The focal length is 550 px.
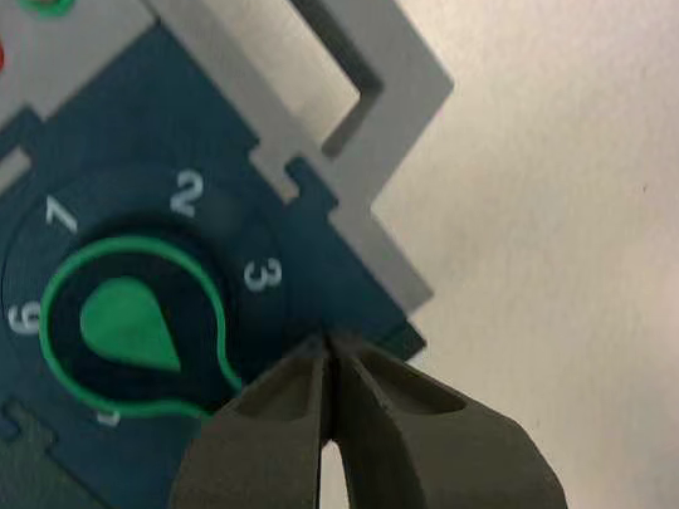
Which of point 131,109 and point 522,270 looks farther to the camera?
point 522,270

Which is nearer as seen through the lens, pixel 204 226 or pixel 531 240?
pixel 204 226

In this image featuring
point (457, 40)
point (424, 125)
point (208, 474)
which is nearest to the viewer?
point (208, 474)

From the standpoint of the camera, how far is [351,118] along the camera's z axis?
14.9cm

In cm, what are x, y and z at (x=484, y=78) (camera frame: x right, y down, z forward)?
(5.9, -7.3, 23.1)

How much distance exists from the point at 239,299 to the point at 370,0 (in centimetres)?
8.1

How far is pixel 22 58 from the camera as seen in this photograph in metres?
0.121

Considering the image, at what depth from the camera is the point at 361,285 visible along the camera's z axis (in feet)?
0.485

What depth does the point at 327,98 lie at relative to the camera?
0.221 meters

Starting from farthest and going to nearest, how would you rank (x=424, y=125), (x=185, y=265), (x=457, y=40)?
(x=457, y=40) > (x=424, y=125) > (x=185, y=265)

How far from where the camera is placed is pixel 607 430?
0.279 m

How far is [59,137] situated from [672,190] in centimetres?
25.3

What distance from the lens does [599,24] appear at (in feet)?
0.774

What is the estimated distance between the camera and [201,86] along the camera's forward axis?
13.0 cm

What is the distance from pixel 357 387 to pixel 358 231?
0.170 feet

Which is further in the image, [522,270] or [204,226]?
[522,270]

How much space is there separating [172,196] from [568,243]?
0.188 m

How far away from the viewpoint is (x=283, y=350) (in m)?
0.147

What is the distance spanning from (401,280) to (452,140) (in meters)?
0.105

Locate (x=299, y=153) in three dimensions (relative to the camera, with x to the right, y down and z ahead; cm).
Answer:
(-1.0, -2.5, 13.8)

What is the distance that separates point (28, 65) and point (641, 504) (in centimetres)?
33.4

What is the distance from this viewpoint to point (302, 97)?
21.9 centimetres

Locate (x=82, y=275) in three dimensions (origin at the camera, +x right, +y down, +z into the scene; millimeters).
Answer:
(-56, 5, 115)
